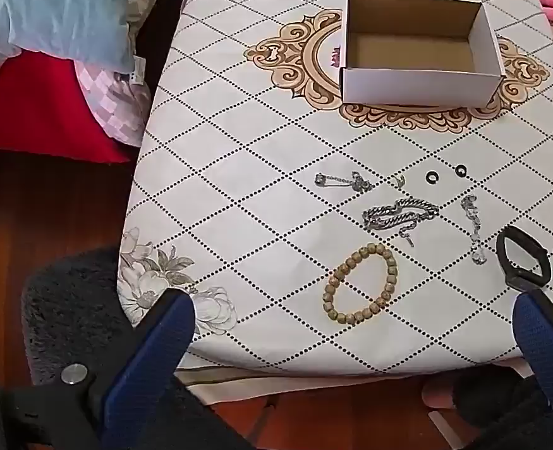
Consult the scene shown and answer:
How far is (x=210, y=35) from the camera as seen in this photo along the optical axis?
496 mm

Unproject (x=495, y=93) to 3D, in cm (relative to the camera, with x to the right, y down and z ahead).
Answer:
(24.6, -14.7, 37.2)

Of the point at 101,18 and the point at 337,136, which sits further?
the point at 101,18

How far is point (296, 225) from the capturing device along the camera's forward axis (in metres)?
0.406

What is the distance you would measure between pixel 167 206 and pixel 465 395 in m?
0.531

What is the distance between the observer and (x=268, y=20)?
0.489 m

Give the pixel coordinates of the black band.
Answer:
(522, 258)

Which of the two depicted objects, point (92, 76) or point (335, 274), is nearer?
point (335, 274)

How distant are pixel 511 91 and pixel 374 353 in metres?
0.361

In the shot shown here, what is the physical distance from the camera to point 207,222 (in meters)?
0.422

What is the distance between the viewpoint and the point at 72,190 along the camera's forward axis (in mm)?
994

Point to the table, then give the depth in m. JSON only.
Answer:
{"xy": [235, 154], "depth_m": 0.438}

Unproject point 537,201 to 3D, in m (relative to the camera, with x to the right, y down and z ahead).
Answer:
(0.292, -0.020, 0.366)

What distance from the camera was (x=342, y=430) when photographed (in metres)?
0.738

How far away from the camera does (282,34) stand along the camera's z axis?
477mm

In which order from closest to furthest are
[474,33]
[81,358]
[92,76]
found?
[81,358] < [474,33] < [92,76]

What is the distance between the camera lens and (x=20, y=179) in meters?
1.035

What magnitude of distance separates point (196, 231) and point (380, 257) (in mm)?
198

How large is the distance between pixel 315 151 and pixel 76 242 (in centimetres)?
80.1
